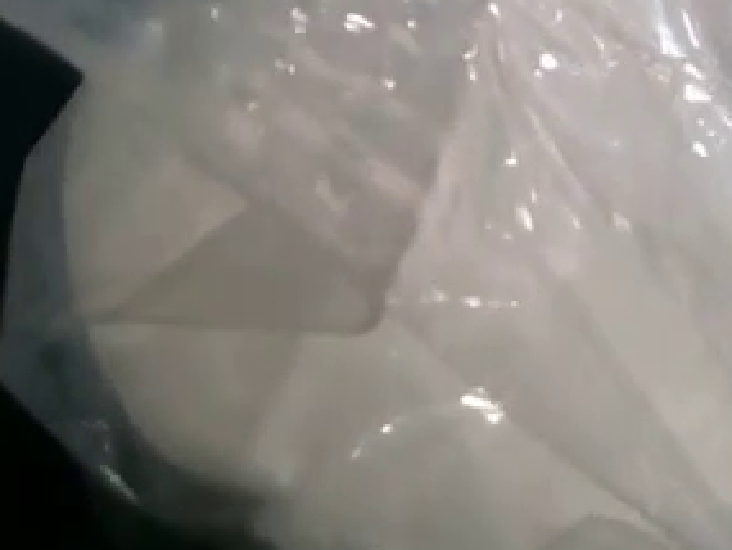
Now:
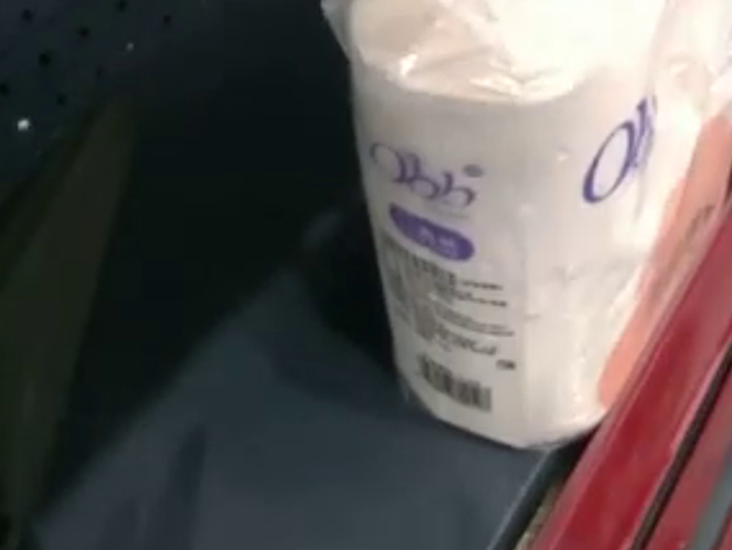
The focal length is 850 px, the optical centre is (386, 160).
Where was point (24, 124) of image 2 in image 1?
out of view
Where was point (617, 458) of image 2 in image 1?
out of view
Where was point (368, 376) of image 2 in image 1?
out of view
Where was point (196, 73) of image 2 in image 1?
out of view
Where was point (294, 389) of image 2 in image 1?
out of view
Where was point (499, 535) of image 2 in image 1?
out of view
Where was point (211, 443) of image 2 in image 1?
out of view
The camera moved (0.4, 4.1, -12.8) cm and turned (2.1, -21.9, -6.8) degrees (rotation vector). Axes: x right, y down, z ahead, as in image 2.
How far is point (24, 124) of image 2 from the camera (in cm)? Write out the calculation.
Match in image 1: out of view, so can't triangulate
Depth by eye ~ 40.5 cm
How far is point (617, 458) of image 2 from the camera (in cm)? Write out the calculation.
Match in image 1: out of view, so can't triangulate
Depth by eye ~ 27.8 cm
